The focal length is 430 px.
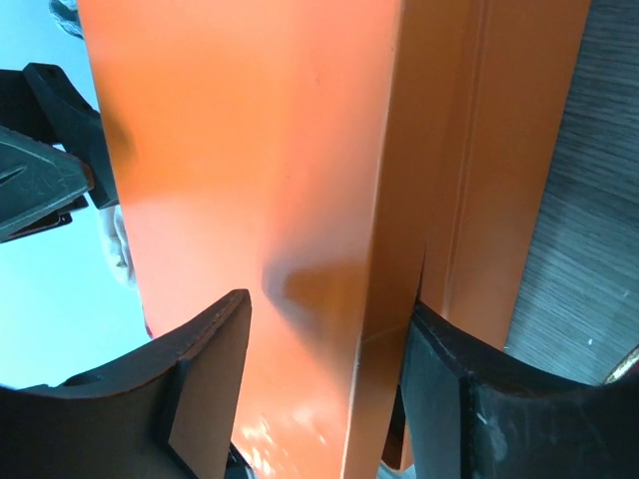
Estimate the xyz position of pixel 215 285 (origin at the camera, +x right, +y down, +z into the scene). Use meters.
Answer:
(-0.042, 0.019, 0.174)

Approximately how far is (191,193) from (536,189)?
0.127m

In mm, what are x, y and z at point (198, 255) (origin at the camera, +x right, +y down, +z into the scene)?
(-50, 7, 179)

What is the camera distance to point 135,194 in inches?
8.65

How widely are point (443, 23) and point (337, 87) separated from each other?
2.5 cm

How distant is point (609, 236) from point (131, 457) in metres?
0.151

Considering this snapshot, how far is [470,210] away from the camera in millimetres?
128

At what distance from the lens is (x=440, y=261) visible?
129 mm

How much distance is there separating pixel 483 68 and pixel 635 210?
2.87 inches

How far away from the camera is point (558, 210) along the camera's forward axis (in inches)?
6.03

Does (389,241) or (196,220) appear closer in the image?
(389,241)

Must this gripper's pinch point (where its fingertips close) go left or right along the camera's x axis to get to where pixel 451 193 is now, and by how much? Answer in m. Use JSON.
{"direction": "right", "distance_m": 0.036}

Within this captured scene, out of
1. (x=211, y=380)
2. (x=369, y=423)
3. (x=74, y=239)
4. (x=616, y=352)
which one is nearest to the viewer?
(x=211, y=380)

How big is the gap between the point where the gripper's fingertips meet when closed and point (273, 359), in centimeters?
2.8

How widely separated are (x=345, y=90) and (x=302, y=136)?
20 mm

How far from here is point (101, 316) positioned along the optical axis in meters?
0.706

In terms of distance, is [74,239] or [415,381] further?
[74,239]

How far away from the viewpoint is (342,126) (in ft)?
0.319

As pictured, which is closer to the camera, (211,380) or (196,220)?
(211,380)

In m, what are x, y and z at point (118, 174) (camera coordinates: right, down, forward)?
(-0.108, -0.035, 0.233)

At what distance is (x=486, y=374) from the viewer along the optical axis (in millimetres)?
74

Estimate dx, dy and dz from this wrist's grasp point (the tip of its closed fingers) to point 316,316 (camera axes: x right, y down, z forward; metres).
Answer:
(-0.001, 0.002, -0.024)

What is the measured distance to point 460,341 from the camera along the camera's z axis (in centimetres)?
9.4

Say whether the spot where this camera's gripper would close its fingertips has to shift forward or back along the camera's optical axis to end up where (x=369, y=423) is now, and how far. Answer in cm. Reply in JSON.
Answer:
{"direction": "back", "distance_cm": 1.9}

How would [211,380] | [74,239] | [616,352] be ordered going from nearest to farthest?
[211,380] → [616,352] → [74,239]

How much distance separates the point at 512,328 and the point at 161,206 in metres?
0.168

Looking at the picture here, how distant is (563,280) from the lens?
0.528ft
